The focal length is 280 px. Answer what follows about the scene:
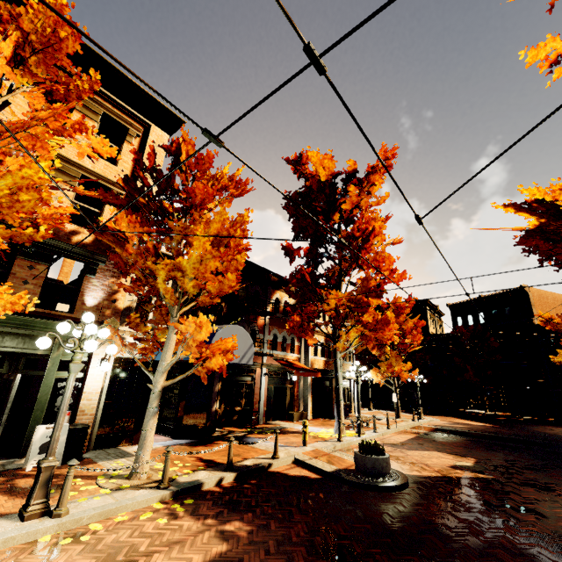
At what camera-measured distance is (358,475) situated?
26.9 ft

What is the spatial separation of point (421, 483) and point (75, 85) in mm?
14364

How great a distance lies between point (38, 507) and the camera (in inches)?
196

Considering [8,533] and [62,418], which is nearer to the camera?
[8,533]

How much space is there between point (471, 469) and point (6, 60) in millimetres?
17515

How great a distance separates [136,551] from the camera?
14.5ft

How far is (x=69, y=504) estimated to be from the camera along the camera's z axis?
5.51 m

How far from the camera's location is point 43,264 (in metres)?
8.91

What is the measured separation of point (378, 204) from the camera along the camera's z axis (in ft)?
61.7

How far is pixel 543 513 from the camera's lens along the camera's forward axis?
661 centimetres

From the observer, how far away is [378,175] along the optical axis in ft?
57.2

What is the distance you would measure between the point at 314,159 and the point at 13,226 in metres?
13.8

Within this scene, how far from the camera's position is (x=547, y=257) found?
10898 mm

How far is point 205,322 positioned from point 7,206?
4.37 m

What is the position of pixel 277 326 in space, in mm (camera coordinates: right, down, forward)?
(-210, 3093, 19219)

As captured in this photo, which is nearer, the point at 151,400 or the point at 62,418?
the point at 62,418

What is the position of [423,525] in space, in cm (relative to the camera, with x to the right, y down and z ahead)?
(291, 498, 572)

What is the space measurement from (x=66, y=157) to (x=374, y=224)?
12825 millimetres

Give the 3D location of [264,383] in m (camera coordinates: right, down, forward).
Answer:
(-0.99, 6.23, 17.11)

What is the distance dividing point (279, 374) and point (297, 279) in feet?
23.7

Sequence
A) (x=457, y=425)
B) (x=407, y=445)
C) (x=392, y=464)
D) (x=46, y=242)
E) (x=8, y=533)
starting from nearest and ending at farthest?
(x=8, y=533) → (x=46, y=242) → (x=392, y=464) → (x=407, y=445) → (x=457, y=425)

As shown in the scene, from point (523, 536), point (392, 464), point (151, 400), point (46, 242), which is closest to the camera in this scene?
point (523, 536)

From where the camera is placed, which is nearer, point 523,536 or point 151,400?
point 523,536
